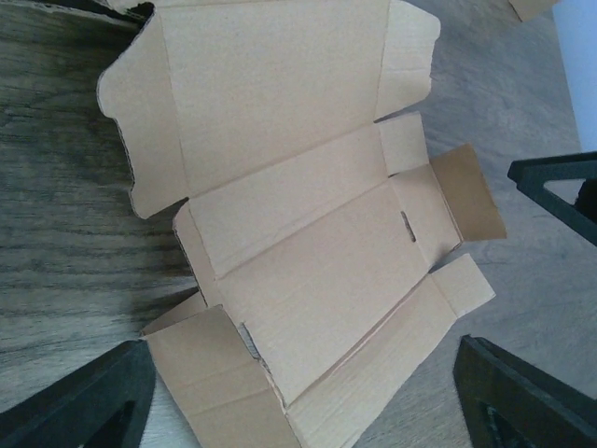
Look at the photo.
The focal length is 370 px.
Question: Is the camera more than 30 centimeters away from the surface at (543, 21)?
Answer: yes

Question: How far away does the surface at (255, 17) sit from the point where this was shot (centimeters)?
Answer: About 17.8 centimeters from the camera.

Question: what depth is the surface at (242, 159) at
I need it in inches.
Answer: It's 8.5 inches away.

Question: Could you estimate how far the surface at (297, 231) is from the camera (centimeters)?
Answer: The surface at (297, 231) sits about 25.2 centimeters away.

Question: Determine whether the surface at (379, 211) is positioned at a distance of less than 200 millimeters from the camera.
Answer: no

